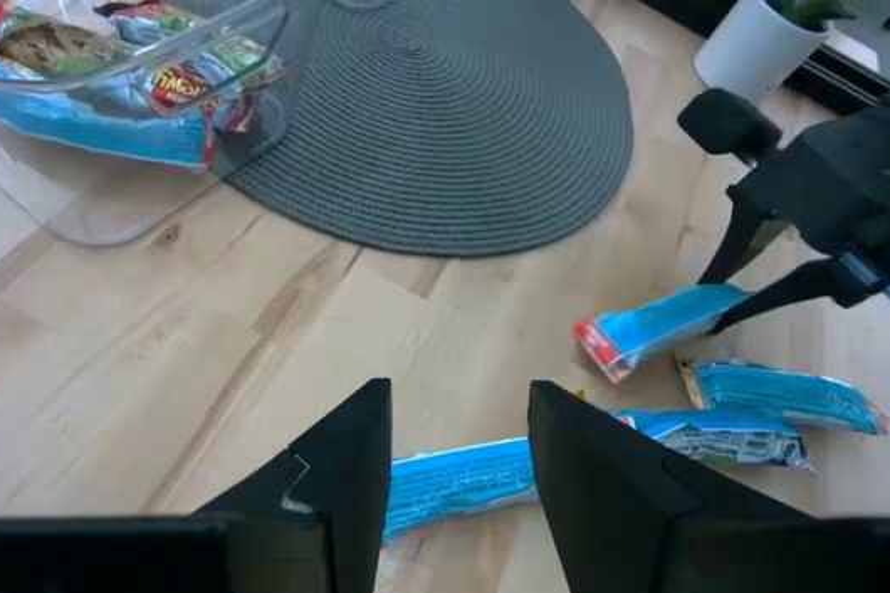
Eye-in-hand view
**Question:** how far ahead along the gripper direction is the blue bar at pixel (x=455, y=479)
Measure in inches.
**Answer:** 3.6

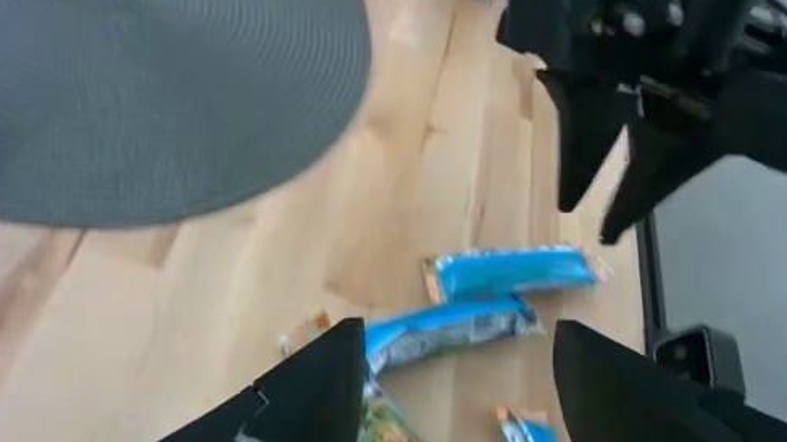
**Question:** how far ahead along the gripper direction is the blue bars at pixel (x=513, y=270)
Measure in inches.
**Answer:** 8.6

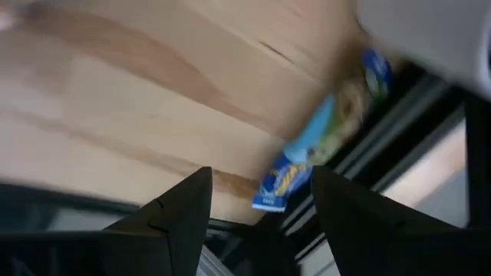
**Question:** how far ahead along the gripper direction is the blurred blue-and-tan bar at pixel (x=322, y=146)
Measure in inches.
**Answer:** 3.1

